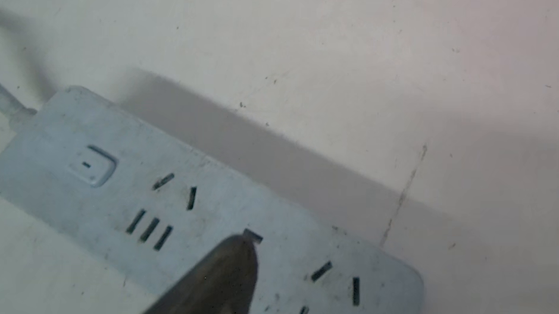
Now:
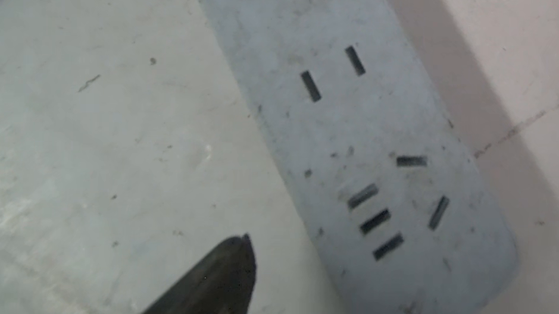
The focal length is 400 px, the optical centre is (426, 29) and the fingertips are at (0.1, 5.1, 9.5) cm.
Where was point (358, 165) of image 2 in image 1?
[286, 302]
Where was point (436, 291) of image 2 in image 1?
out of view
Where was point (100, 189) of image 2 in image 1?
out of view
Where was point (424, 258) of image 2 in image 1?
out of view
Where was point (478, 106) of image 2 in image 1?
[370, 199]
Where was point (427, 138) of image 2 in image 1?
[324, 249]
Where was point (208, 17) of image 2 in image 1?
[140, 286]
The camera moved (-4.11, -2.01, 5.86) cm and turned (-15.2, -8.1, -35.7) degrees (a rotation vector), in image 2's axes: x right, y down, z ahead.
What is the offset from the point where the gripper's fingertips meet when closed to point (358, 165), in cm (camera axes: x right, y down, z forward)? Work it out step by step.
Match in image 1: (286, 302)
Lens distortion: small, but non-square pixels can throw off triangulation
Estimated depth ~ 9.7 cm
Right of the camera ~ -1.7 cm
Down from the camera ~ 3.1 cm
Offset = (right, down, depth) - fingertips = (-1.7, 3.1, 9.7) - (0.1, 5.1, 9.5) = (-1.8, -2.0, 0.2) cm
Between the fingers? maybe
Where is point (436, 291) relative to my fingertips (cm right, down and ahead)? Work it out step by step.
Match in image 1: out of view, so can't triangulate
Estimated depth ~ 9.4 cm
Right of the camera ~ 0.3 cm
Down from the camera ~ 5.8 cm
Offset = (right, down, depth) - fingertips = (0.3, 5.8, 9.4) - (0.1, 5.1, 9.5) = (0.2, 0.7, -0.1) cm
Between the fingers? yes
